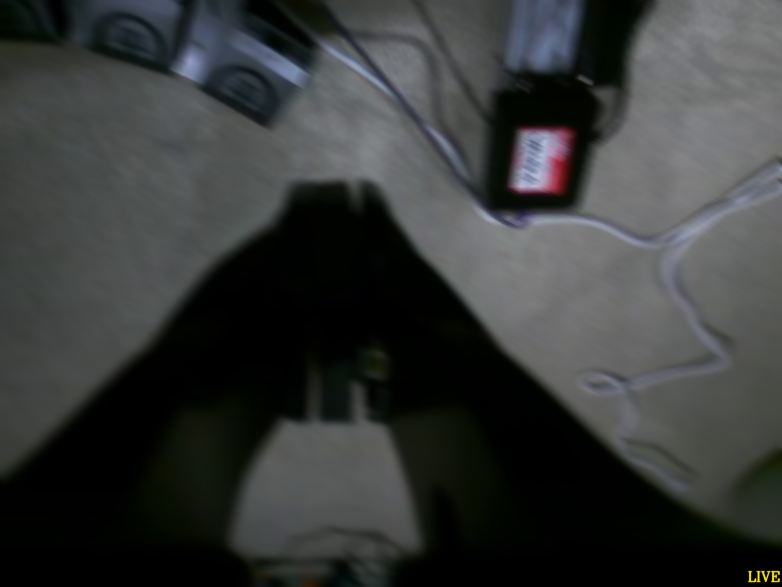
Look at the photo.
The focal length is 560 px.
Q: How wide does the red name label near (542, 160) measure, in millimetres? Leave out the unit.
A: 57
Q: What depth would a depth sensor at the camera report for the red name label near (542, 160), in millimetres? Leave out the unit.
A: 586
